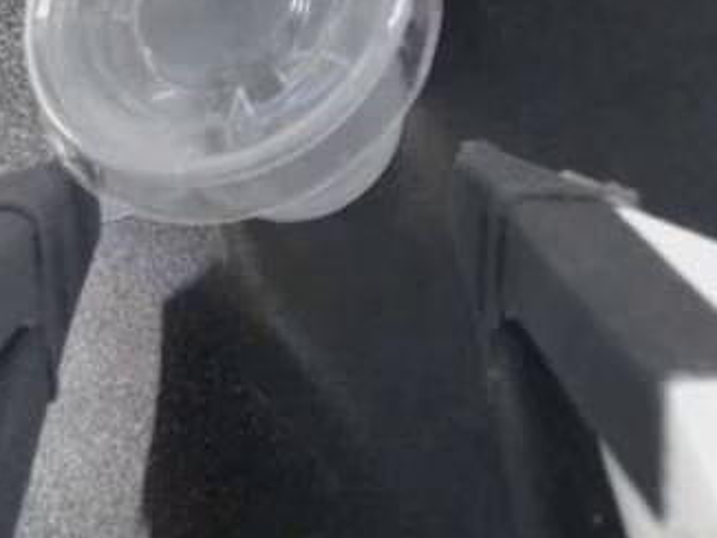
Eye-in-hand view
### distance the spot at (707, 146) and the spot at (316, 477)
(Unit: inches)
2.0 inches.

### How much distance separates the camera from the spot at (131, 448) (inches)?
5.9 inches.

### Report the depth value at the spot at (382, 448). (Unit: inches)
5.6 inches.

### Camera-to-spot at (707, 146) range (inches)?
5.7 inches.

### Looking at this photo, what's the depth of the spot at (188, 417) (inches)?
5.9 inches.

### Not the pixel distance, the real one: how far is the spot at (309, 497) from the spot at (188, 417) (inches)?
0.6 inches.

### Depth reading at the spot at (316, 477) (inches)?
5.7 inches.

